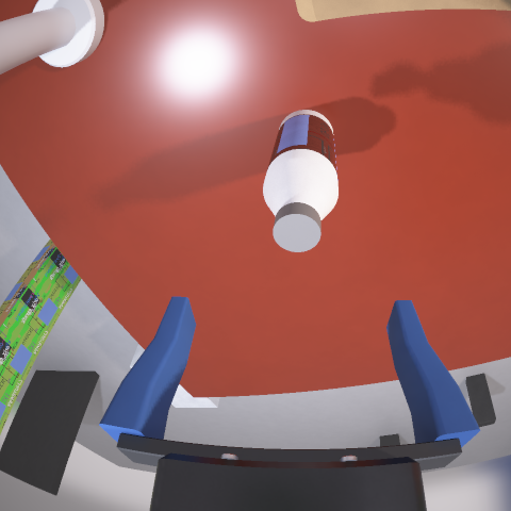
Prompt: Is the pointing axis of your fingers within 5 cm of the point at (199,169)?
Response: No

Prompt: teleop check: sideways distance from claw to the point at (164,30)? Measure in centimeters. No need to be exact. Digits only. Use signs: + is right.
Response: -12

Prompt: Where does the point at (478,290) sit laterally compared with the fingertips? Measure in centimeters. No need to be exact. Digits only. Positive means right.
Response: +27

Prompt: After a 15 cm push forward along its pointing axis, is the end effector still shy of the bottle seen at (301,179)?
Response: No

